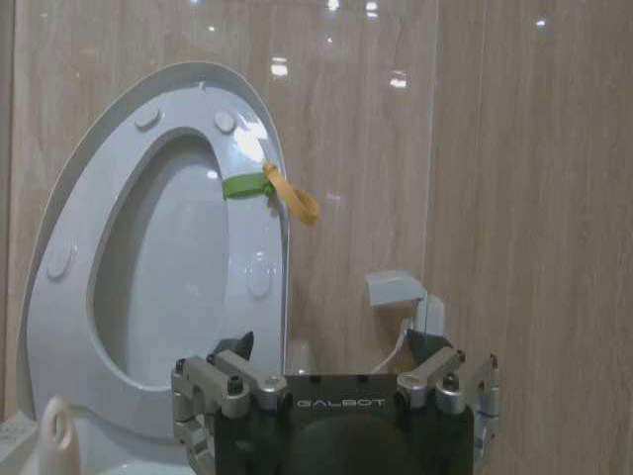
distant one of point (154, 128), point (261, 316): point (154, 128)
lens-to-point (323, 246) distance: 0.831 m
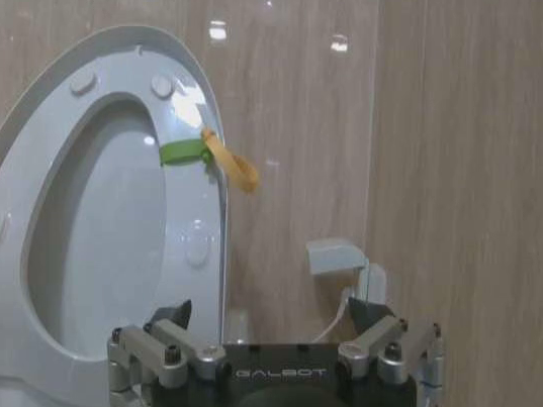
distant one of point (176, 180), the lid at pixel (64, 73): the lid at pixel (64, 73)
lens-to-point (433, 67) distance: 0.548 m
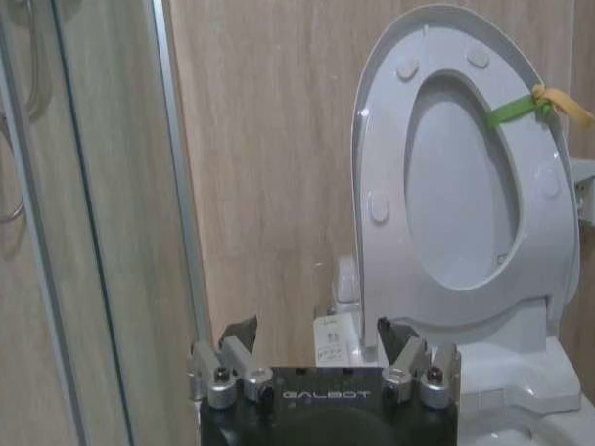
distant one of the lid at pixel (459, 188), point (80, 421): the lid at pixel (459, 188)
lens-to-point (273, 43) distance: 0.853 m
